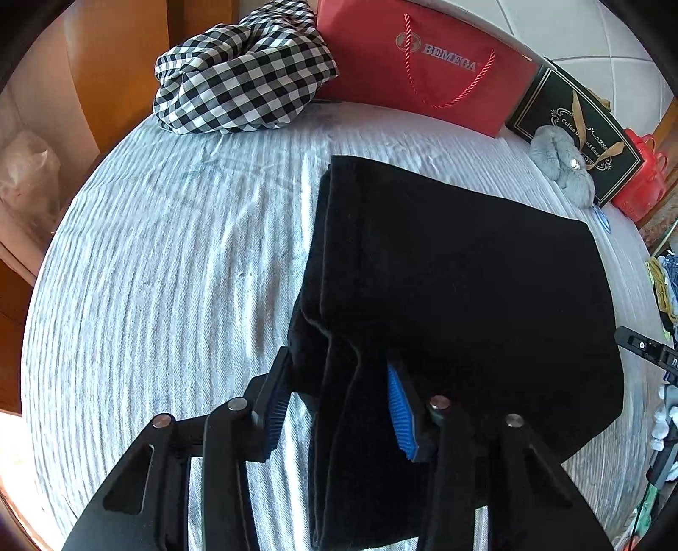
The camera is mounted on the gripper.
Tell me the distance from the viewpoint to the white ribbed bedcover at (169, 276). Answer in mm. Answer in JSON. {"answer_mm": 137}
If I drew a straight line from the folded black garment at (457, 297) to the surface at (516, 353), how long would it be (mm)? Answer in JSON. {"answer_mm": 55}
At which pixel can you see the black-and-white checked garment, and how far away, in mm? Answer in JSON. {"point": [241, 72], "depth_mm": 147}
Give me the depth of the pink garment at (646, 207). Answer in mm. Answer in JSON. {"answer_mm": null}
